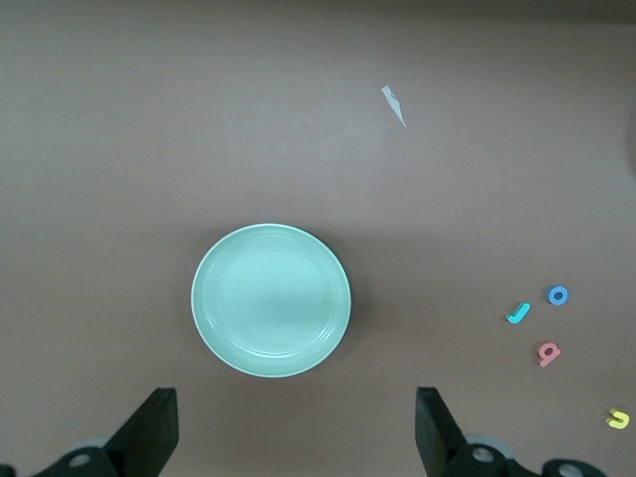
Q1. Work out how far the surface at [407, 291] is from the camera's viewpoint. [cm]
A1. ~52.0 cm

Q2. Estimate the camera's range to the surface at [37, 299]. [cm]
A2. ~53.2 cm

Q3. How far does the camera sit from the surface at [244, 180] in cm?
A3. ~50.4 cm

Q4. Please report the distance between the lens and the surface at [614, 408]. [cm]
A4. ~53.7 cm

